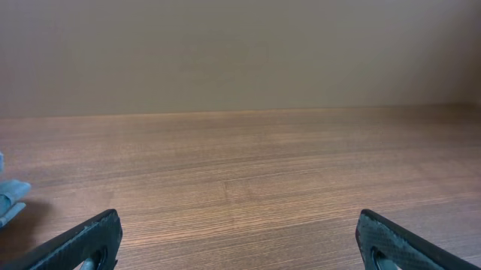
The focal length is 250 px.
Is the light blue-grey garment at (13, 187) sitting left or right of the fingertips? Answer: left
How much does the wrist need to advance for the fingertips to be even with the light blue-grey garment at (13, 187)? (in inches) Round it. Answer: 6 inches
